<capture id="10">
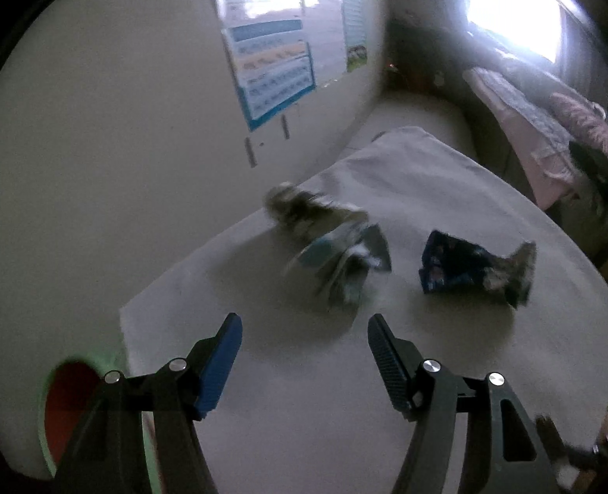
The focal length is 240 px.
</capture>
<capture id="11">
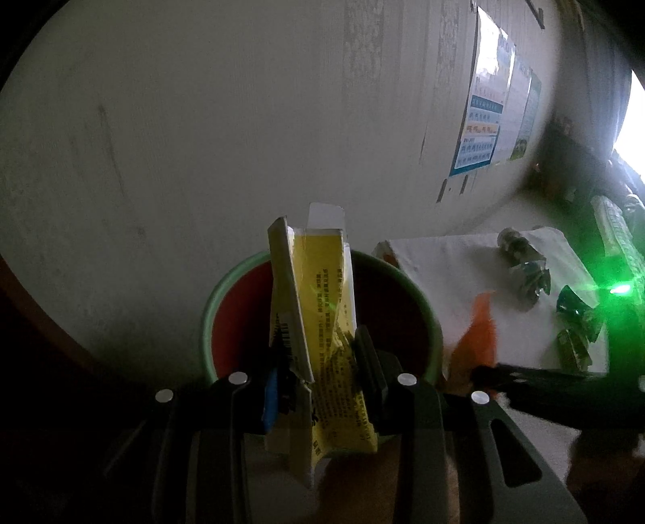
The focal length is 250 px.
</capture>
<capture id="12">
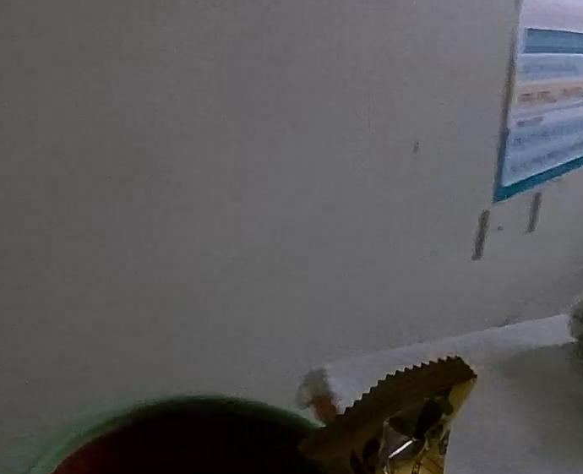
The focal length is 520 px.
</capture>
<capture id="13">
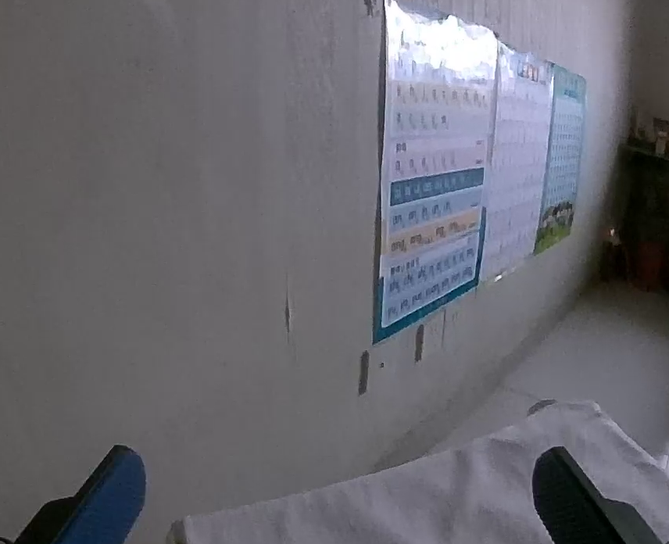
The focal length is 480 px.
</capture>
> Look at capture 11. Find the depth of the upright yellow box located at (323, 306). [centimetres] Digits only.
10.1
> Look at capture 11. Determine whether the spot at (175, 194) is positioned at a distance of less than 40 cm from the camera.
Yep
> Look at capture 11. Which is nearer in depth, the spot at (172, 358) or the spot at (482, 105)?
spot at (172, 358)
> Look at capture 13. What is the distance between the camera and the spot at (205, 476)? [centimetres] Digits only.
62.0
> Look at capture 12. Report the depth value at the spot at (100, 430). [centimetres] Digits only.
32.4
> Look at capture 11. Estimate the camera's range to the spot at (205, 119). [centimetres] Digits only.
23.9
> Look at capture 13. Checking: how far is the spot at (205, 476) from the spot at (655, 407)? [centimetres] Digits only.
138.0
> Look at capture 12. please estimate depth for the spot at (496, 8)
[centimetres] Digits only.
60.8
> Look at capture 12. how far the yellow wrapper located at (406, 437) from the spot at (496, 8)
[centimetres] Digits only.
65.0
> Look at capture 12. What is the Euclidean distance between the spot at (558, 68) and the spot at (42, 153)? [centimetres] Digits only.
76.3
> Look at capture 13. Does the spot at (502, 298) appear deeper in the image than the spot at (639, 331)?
Nope
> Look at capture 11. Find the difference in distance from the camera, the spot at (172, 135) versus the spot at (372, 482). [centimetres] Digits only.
7.5
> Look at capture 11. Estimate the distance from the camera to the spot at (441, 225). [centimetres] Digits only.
86.5
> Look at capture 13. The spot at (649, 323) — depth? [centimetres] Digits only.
179.6
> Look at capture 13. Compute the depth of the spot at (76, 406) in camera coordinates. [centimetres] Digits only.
45.7
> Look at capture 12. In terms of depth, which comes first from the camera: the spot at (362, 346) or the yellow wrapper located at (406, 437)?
yellow wrapper located at (406, 437)
